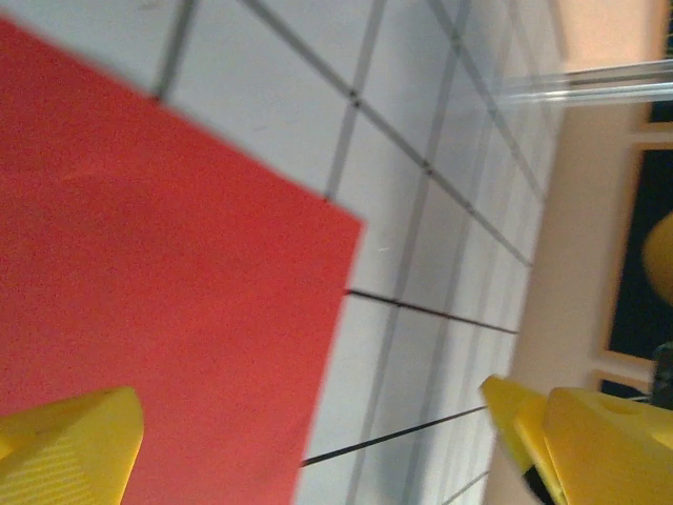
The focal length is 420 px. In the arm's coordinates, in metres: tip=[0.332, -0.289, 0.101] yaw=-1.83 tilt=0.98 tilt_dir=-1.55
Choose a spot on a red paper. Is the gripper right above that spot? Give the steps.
Red paper: pixel (169, 270)
Spot straight below the gripper: (133, 322)
Offset right in the picture ≈ 0.016 m
Offset up in the picture ≈ 0.016 m
Picture right, in the arm's axes = (cos(yaw), sin(yaw)) = (cos(-1.83), sin(-1.83)) = (-0.256, -0.967)
Picture up, in the arm's axes = (-sin(yaw), cos(yaw)) = (0.967, -0.256)
Move = offset right × picture right + offset up × picture up = 0.016 × (-0.256, -0.967) + 0.016 × (0.967, -0.256) = (0.011, -0.020) m
New position = tip + move = (0.332, -0.289) + (0.011, -0.020) = (0.343, -0.309) m
Distance to move = √(0.011² + (-0.020)²) = 0.023 m
Lined up (within 0.02 m)? 0.023 ≥ 0.02, so no
